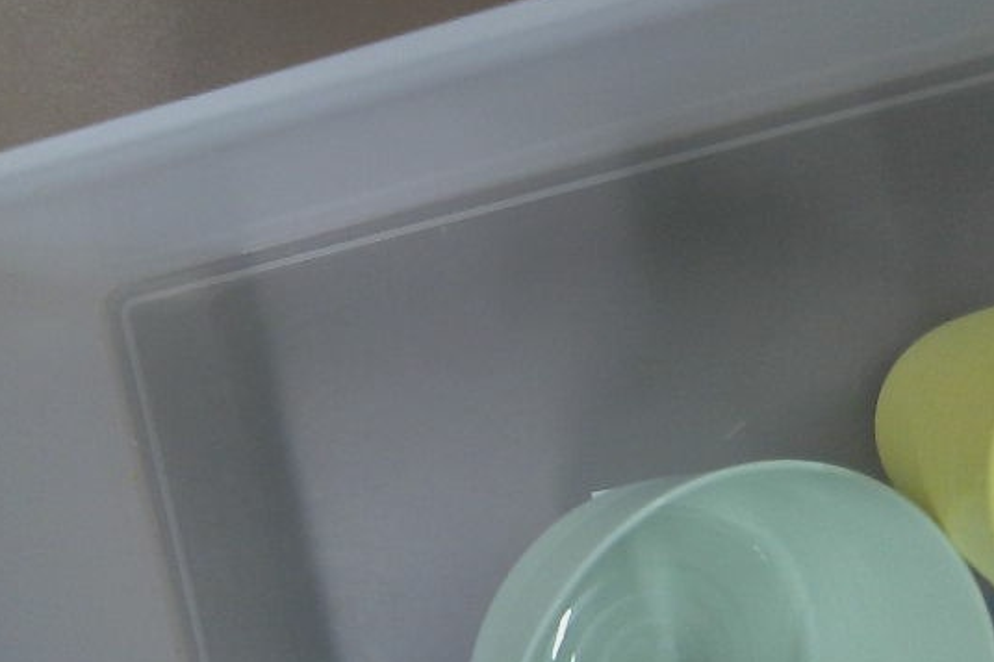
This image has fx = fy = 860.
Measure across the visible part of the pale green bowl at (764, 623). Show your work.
Real span ≈ 11.2 cm
Edge pixels: (483, 625), (991, 625)
Span in the image = 991 − 483 = 508 px
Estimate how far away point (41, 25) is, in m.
0.25
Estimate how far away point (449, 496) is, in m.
0.24
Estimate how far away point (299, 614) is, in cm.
24.4
